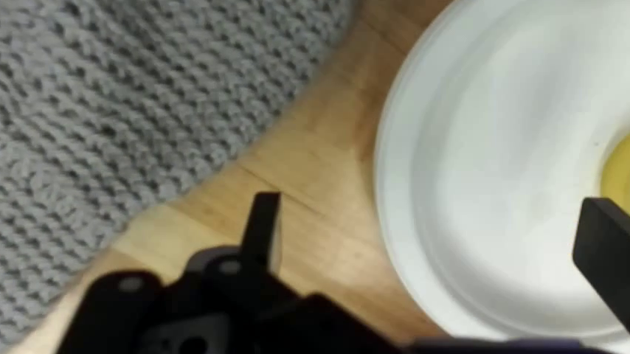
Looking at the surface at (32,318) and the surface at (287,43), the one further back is the surface at (32,318).
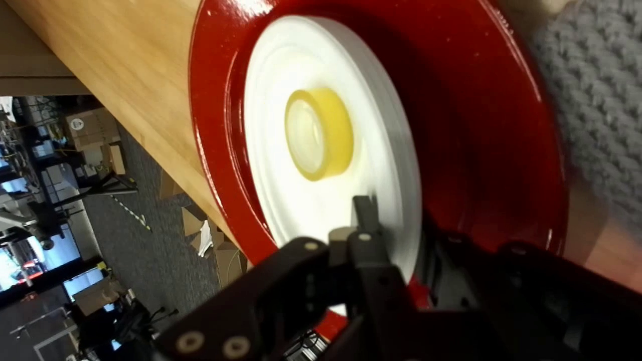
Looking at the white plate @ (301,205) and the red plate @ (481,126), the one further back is the white plate.
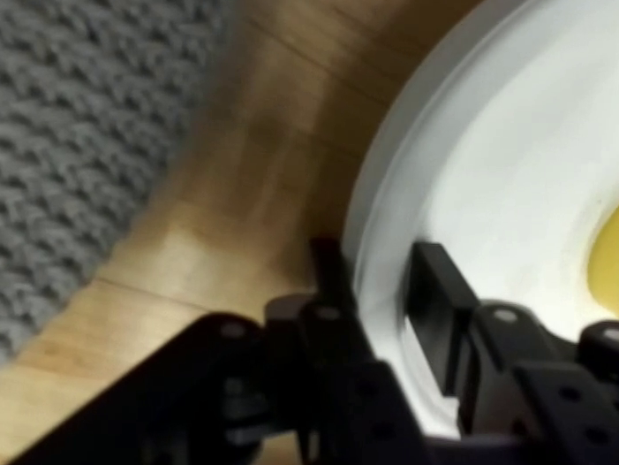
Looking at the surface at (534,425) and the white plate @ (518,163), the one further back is the white plate @ (518,163).
